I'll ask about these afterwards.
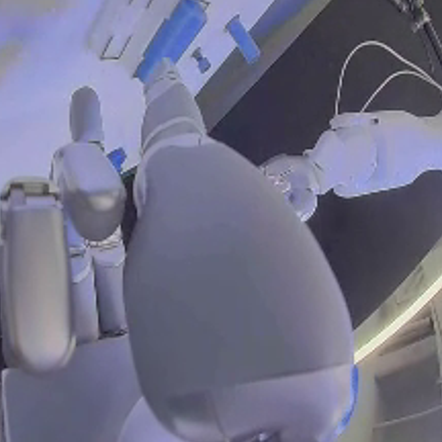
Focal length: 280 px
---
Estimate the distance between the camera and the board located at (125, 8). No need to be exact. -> 13 cm
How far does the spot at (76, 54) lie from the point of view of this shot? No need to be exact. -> 14 cm
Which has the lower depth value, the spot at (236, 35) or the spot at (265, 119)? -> the spot at (236, 35)
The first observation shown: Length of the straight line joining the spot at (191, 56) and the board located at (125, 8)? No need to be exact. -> 14 cm
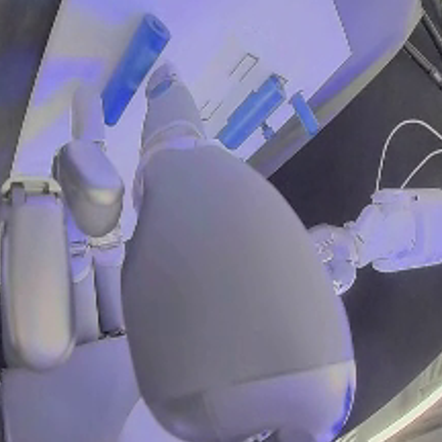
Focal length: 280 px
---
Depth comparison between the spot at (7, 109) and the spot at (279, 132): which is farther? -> the spot at (279, 132)
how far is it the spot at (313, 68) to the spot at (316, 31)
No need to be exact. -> 7 cm
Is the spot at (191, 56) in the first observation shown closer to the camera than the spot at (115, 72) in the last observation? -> no
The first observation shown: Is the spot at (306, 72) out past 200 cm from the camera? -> no
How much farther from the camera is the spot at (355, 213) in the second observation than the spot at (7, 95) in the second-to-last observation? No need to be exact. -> 63 cm
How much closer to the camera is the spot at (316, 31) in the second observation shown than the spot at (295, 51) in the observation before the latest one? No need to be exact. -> 46 cm
